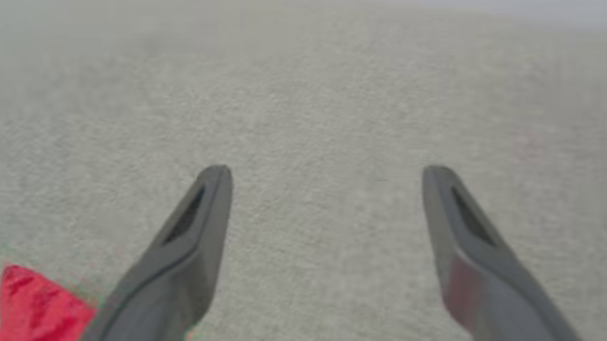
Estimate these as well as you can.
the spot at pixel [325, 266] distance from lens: 0.24 m
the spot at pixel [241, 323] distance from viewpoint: 0.23 m
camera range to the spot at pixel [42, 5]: 0.49 m
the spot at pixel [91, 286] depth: 0.26 m
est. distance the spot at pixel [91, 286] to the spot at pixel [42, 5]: 0.36 m
